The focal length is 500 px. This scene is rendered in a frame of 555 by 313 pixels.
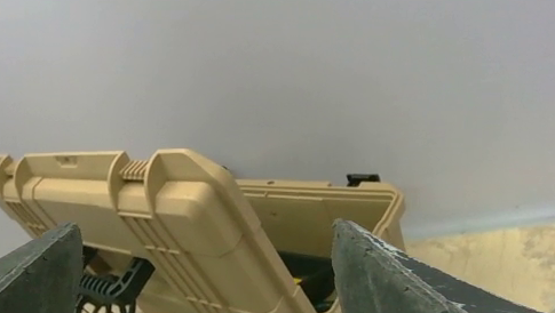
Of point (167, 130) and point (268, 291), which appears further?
point (167, 130)

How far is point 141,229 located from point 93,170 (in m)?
0.088

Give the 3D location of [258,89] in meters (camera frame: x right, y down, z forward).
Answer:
(-0.033, -0.102, 0.769)

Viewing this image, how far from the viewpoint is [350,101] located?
75.1 cm

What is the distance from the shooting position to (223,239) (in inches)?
15.77

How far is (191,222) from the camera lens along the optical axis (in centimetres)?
38.9

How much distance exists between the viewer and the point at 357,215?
69.9 centimetres

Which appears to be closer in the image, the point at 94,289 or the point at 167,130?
the point at 94,289

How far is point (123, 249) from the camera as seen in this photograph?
0.515m

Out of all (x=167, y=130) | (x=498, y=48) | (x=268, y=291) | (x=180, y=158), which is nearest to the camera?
(x=180, y=158)

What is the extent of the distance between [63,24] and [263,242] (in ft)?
1.845

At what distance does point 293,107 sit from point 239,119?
0.092m

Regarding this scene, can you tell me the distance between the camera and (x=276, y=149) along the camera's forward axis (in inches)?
32.44

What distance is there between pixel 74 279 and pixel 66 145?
866 mm

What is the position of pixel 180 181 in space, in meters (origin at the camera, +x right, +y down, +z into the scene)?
(-0.081, 0.020, 0.405)

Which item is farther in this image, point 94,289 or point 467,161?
point 467,161

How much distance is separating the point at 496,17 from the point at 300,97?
0.885 ft

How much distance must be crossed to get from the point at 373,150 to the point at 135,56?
15.81 inches

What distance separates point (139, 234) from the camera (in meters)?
0.456

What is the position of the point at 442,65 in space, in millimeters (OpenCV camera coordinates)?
(214, -120, 698)

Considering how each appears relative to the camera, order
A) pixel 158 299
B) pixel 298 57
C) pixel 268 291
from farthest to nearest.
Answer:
pixel 298 57 > pixel 158 299 > pixel 268 291

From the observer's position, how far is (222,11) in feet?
2.334

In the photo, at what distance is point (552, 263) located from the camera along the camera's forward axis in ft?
2.340
